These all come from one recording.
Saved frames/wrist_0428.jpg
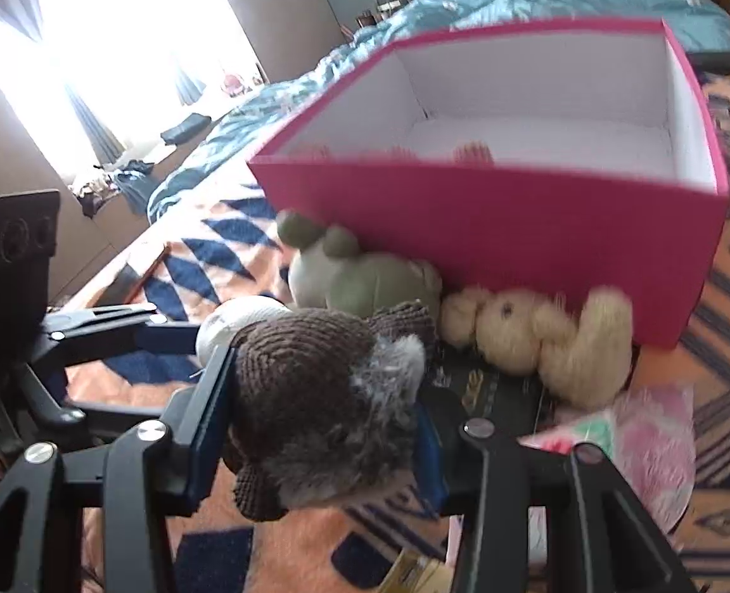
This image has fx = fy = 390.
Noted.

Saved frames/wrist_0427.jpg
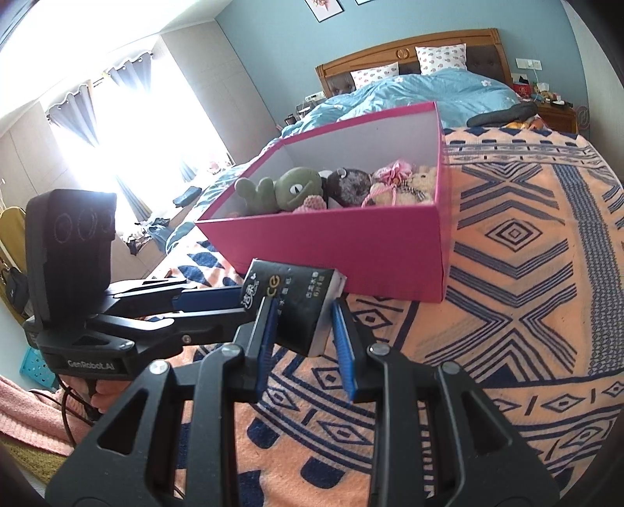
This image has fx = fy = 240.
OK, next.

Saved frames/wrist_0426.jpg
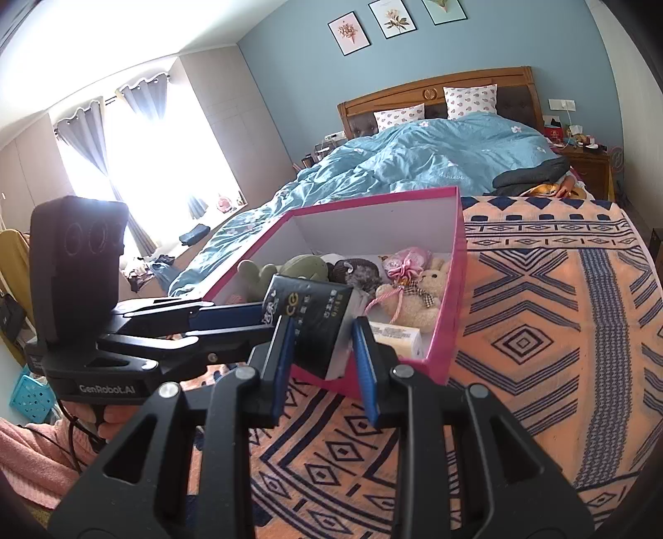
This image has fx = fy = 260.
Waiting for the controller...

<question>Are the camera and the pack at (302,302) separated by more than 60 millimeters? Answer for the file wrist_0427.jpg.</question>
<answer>Yes</answer>
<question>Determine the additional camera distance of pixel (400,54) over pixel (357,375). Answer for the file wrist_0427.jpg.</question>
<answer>Approximately 1312 millimeters</answer>
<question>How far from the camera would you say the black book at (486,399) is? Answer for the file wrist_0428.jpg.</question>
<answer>Approximately 168 millimeters</answer>
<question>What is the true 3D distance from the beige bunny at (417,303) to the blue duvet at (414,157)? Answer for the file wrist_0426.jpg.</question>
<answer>Approximately 960 millimeters</answer>
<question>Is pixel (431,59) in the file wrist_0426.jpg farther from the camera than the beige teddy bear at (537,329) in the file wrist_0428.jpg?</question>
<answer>Yes</answer>
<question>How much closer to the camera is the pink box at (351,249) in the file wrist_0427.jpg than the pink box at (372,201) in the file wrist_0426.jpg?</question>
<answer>167 millimeters</answer>
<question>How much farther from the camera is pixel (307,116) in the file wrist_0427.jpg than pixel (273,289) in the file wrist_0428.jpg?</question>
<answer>1354 millimeters</answer>
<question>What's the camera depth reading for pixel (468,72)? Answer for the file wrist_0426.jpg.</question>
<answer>Approximately 1270 millimeters</answer>
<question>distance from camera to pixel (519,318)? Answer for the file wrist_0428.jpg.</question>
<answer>Approximately 165 millimeters</answer>
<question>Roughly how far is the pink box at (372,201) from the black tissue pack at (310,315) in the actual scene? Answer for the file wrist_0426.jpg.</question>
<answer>Approximately 263 millimeters</answer>
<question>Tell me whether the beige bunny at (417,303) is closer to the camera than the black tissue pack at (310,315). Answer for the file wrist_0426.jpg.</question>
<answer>No</answer>
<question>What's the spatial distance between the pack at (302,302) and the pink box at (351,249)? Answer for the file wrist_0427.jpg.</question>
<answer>Approximately 79 millimeters</answer>
